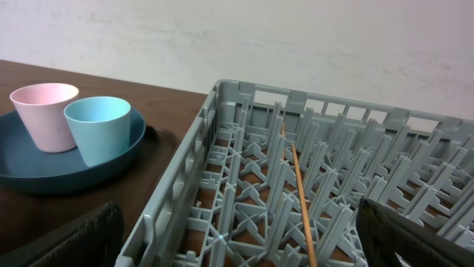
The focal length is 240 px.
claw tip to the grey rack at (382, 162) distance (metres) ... 0.428
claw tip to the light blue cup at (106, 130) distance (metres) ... 0.249
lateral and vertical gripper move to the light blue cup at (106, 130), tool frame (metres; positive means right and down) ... [-0.155, 0.045]
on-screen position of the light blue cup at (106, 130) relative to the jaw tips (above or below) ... above
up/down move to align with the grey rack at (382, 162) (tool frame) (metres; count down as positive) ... 0.155
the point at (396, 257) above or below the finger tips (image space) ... below
